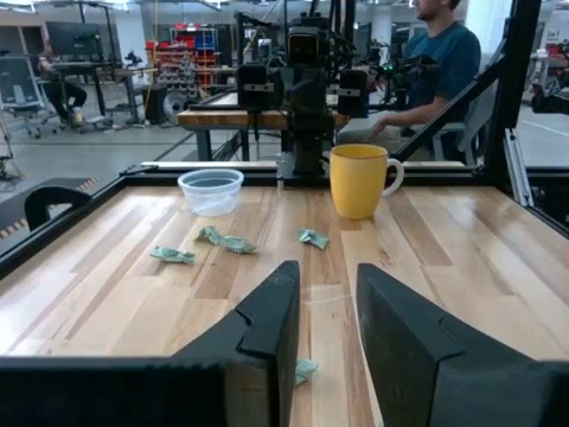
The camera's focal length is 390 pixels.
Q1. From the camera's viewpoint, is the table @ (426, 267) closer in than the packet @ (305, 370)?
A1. nope

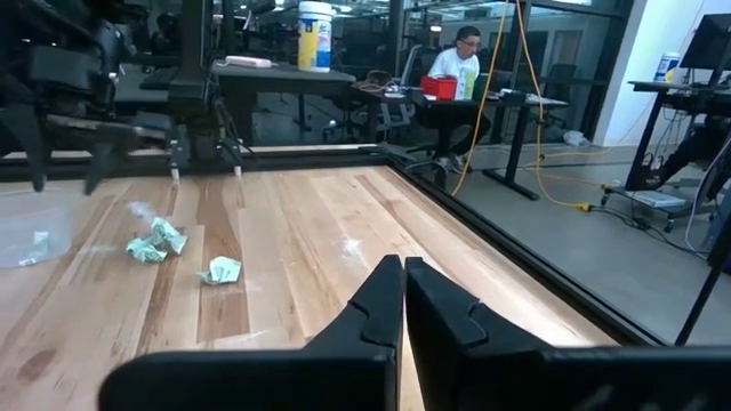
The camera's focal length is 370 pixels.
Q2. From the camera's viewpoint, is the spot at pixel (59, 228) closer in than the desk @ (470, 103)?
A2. yep

